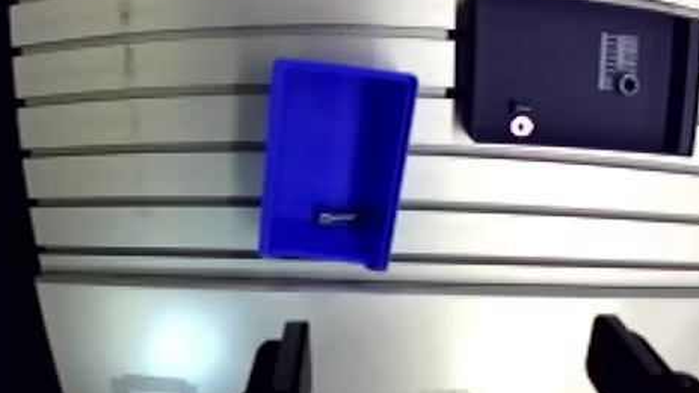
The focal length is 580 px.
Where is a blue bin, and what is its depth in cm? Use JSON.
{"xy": [325, 133], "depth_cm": 47.6}
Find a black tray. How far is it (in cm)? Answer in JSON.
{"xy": [551, 43], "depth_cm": 43.7}
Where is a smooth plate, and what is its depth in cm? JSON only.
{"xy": [468, 331], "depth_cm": 54.3}
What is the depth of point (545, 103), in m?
0.457
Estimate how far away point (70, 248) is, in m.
0.530
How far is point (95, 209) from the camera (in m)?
0.509
